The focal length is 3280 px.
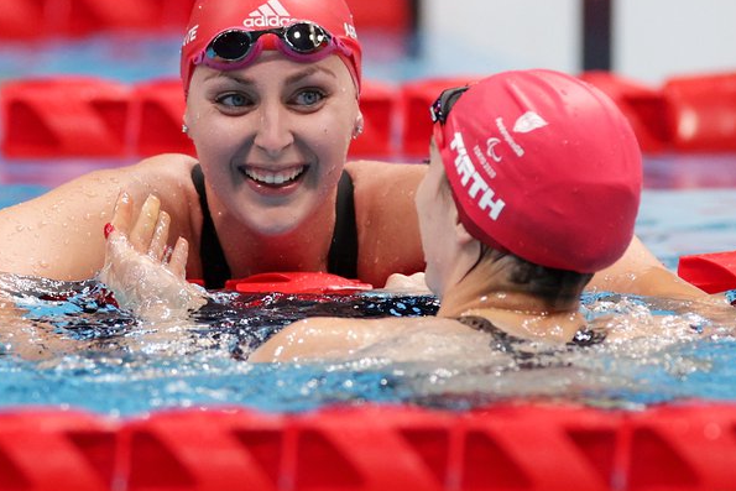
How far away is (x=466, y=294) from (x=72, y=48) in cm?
1368

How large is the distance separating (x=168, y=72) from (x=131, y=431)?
12.5 m

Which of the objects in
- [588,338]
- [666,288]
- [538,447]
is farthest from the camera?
[666,288]

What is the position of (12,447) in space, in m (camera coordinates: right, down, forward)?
(-0.57, 0.33, 5.28)

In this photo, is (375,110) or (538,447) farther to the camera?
(375,110)

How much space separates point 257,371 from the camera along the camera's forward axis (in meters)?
6.11

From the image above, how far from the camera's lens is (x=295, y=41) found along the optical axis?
23.6 ft

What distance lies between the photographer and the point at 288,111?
23.6ft

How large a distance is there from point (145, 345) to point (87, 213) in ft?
4.28

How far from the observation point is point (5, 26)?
67.0ft

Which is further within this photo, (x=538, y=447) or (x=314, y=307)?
(x=314, y=307)

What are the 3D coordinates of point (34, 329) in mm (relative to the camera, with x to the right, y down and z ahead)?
(-697, 176, 6835)

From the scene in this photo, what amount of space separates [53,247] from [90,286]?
7.1 inches

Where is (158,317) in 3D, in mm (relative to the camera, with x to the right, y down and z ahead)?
(-426, 146, 6681)

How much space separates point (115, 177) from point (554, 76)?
2.05 metres

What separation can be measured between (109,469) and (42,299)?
2.12m

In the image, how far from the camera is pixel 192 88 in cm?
740

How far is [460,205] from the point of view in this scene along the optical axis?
6.16 m

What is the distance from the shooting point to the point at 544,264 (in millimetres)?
6101

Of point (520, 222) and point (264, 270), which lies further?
point (264, 270)

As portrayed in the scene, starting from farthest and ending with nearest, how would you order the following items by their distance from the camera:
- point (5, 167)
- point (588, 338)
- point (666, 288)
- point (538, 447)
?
point (5, 167), point (666, 288), point (588, 338), point (538, 447)

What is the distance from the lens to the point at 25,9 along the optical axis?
2058 cm

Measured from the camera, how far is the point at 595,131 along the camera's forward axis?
5963 mm
